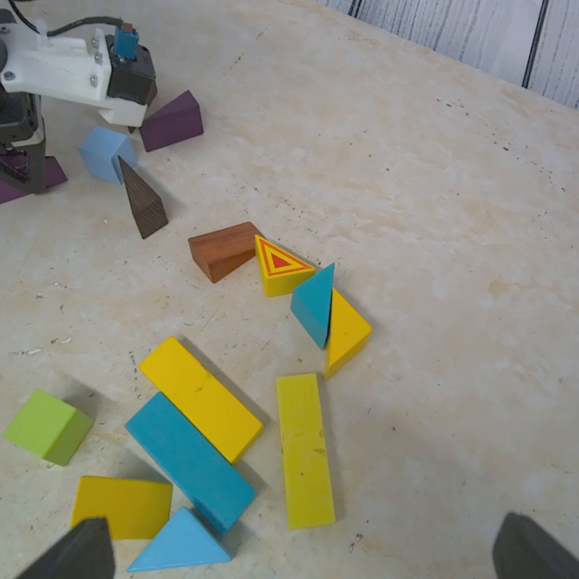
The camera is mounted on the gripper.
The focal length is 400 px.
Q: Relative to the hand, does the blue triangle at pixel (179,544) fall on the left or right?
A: left
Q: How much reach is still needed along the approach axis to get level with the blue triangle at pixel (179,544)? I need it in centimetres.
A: 7.4 cm
